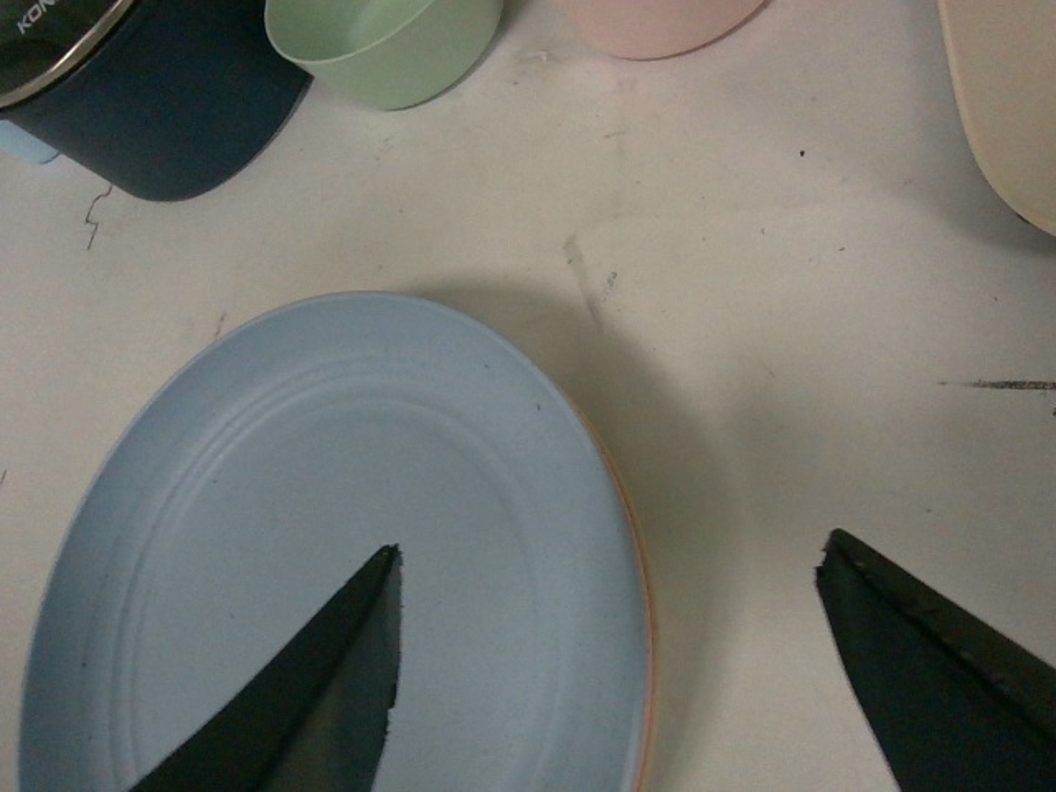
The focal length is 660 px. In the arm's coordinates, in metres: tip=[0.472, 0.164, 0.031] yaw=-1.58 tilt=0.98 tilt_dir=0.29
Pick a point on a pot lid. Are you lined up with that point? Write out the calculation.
Pot lid: at (45, 33)
Going straight down, the gripper lands at: (701, 610)
Offset right in the picture ~ -0.245 m
Offset up in the picture ~ 0.241 m
Picture right, in the arm's axes = (cos(yaw), sin(yaw)) = (cos(-1.58), sin(-1.58)) = (-0.009, -1.000)
Picture up, in the arm's axes = (-sin(yaw), cos(yaw)) = (1.000, -0.009)
Move = offset right * picture right + offset up * picture up = -0.245 * (-0.009, -1.000) + 0.241 * (1.000, -0.009) = (0.243, 0.243) m
New position = tip + move = (0.472, 0.164) + (0.243, 0.243) = (0.715, 0.407) m
Distance to move = sqrt(0.243**2 + 0.243**2) = 0.344 m
Lined up (within 0.02 m)? 0.344 >= 0.02, so no
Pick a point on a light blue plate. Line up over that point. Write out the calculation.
Light blue plate: at (353, 424)
Going straight down, the gripper lands at: (701, 610)
Offset right in the picture ~ -0.127 m
Offset up in the picture ~ 0.073 m
Picture right, in the arm's axes = (cos(yaw), sin(yaw)) = (cos(-1.58), sin(-1.58)) = (-0.009, -1.000)
Picture up, in the arm's axes = (-sin(yaw), cos(yaw)) = (1.000, -0.009)
Move = offset right * picture right + offset up * picture up = -0.127 * (-0.009, -1.000) + 0.073 * (1.000, -0.009) = (0.074, 0.126) m
New position = tip + move = (0.472, 0.164) + (0.074, 0.126) = (0.546, 0.290) m
Distance to move = sqrt(0.074**2 + 0.126**2) = 0.146 m
Lined up to begin with (within 0.02 m)? 0.146 >= 0.02, so no
